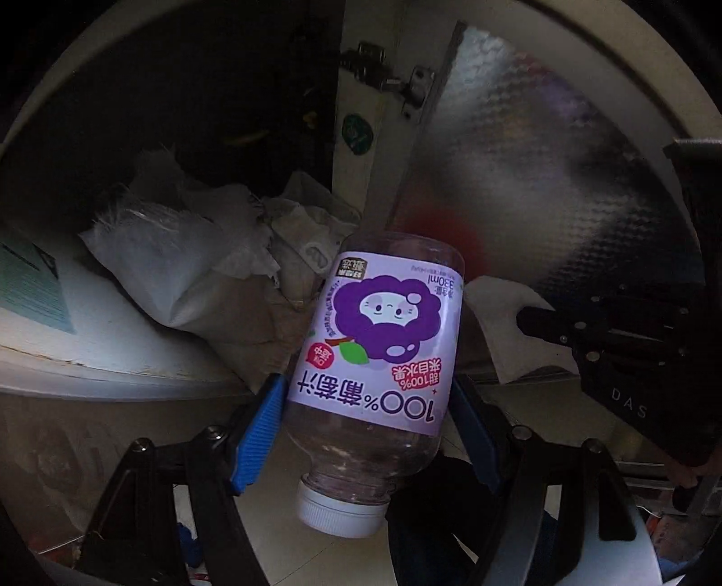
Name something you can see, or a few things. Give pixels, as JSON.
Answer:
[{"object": "clear empty juice bottle", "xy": [384, 325]}, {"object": "teal label", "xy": [41, 289]}]

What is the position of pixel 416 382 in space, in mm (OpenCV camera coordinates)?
(18, 27, 89)

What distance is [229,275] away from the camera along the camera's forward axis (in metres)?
0.318

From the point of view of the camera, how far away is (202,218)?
25.0 centimetres

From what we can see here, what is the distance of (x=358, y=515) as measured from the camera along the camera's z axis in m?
0.078

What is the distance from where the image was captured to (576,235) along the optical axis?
19.3 centimetres

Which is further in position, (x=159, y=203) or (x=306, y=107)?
(x=306, y=107)

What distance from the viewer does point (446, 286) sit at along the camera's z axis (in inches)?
4.03

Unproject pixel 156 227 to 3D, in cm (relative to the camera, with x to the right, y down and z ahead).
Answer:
(-20.9, -7.5, 21.3)

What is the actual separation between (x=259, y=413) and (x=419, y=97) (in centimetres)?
24.9

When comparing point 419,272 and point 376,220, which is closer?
point 419,272

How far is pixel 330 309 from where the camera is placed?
0.338 feet

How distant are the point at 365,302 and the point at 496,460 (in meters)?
0.069

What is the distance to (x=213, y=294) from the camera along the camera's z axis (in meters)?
0.312

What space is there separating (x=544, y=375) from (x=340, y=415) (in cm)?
47.6

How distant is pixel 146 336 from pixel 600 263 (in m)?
0.501

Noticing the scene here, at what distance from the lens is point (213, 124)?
9.81 inches
